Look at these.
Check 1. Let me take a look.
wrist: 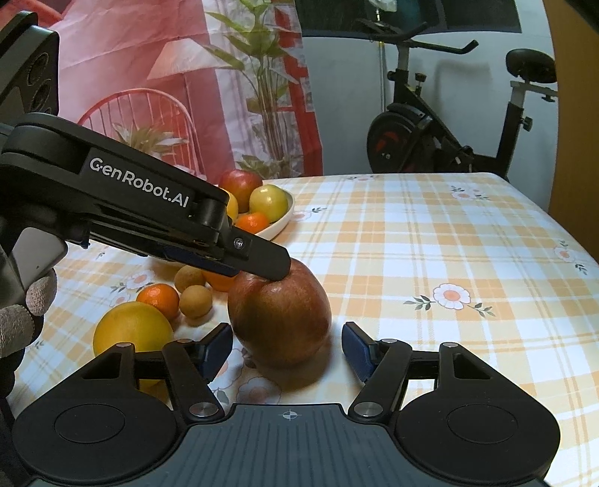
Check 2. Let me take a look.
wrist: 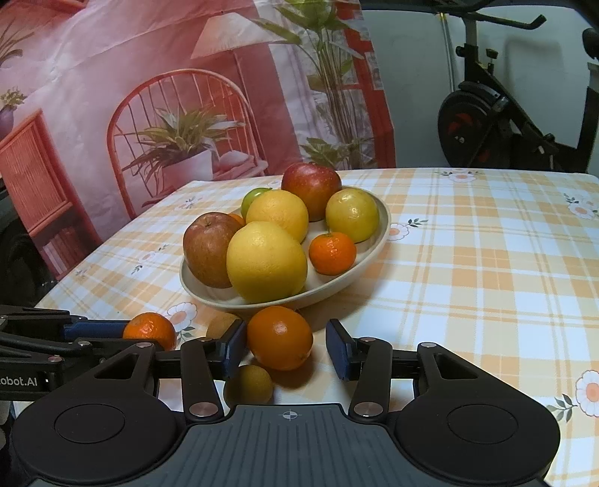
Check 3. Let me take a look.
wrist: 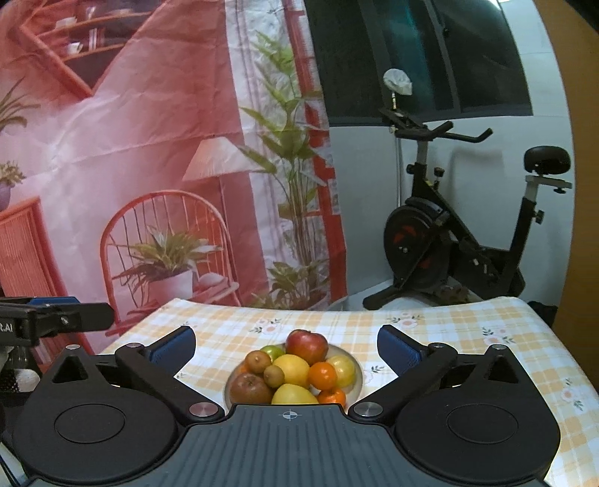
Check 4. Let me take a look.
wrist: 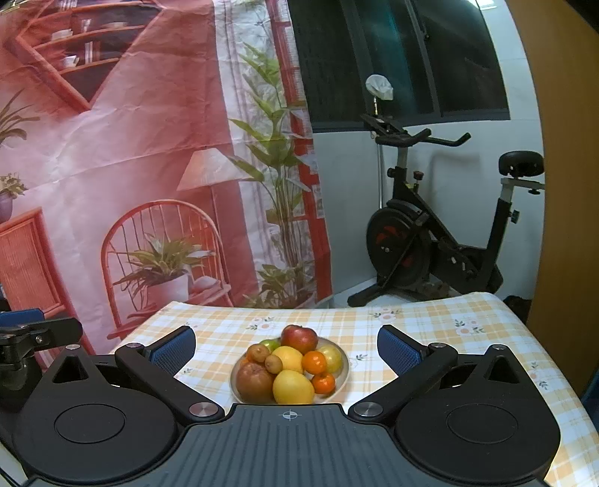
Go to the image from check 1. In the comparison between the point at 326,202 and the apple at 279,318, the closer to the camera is the apple at 279,318.
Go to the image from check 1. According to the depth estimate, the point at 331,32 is 120.1 cm from the camera.
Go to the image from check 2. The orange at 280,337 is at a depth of 13.0 cm.
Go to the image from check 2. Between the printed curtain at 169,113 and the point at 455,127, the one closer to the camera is the printed curtain at 169,113.
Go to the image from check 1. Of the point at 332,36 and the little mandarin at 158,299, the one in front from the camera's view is the little mandarin at 158,299.
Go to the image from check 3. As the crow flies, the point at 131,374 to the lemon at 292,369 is 30.3 cm.
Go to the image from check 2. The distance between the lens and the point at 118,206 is 65.9 cm.
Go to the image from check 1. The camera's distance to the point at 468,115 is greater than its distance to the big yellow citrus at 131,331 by 85.8 cm.
